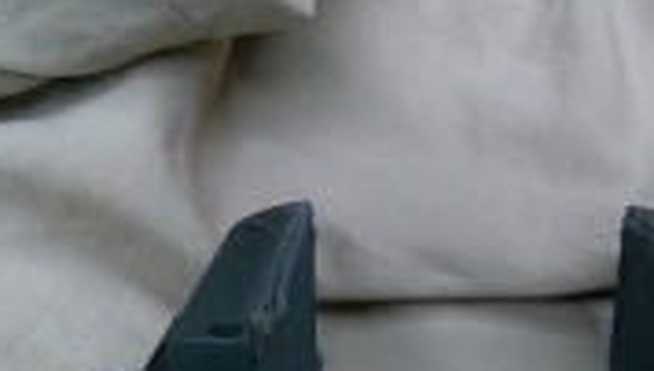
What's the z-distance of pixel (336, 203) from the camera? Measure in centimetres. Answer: Around 10.7 cm.
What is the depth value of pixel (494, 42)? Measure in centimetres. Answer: 12.2 cm.
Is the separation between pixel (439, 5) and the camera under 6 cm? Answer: no
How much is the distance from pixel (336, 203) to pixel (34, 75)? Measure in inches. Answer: Around 1.7 in, point to point.
